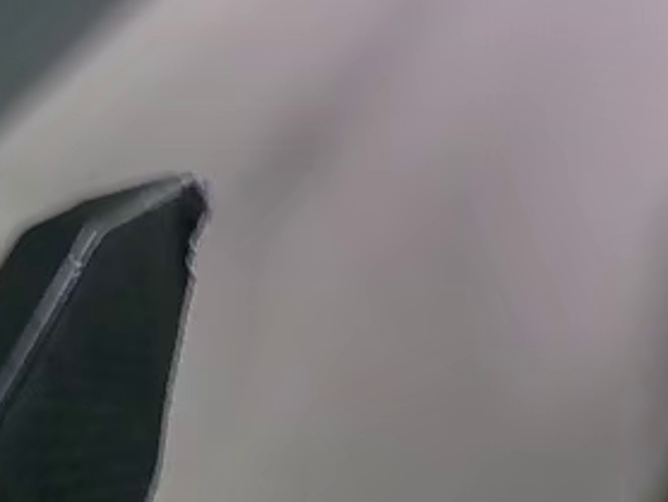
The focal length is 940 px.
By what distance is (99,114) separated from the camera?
17.2 cm

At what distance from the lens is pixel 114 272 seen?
0.08m

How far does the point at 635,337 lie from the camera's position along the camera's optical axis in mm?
143

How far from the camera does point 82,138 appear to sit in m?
0.17

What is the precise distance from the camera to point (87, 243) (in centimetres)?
7.9

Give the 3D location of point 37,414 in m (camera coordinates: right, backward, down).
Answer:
(-0.020, -0.069, 0.011)

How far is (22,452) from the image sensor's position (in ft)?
0.22

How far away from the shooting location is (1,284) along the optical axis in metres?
0.08

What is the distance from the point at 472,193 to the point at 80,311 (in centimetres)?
9.1

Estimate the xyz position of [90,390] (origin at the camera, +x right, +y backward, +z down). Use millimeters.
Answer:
(-18, -75, 10)

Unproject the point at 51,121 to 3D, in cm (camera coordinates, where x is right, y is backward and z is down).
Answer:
(-5.0, -17.3, -2.3)

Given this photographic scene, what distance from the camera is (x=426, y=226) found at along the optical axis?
15.3 centimetres

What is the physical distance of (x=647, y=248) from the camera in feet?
0.48
